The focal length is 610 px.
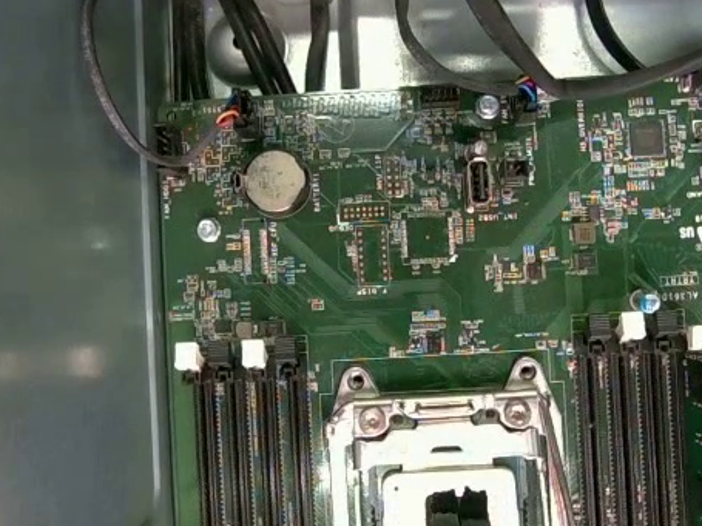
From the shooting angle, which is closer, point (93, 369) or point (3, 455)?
point (3, 455)

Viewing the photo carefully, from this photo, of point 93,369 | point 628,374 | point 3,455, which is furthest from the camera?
point 628,374

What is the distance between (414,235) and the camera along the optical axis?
200 mm

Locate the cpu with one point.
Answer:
(423, 489)

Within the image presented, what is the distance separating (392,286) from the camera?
0.655ft

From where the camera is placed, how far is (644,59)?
20.8cm

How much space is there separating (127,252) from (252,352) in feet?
0.162

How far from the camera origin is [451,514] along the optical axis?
136 mm

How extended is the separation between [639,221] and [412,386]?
9.2 centimetres

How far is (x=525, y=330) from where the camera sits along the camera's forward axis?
7.68 inches

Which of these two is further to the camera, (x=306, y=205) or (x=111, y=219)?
(x=306, y=205)

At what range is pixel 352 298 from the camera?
201 millimetres

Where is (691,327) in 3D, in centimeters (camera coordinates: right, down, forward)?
(10.0, 1.9, 17.2)

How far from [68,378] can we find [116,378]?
24 millimetres

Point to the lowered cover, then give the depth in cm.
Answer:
(437, 414), 19.1 cm

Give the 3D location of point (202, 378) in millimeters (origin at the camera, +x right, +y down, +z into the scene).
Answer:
(-46, 36, 194)

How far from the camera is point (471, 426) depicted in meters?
0.189

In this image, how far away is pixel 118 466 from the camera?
17.5 centimetres

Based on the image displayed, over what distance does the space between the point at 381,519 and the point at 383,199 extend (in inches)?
4.03
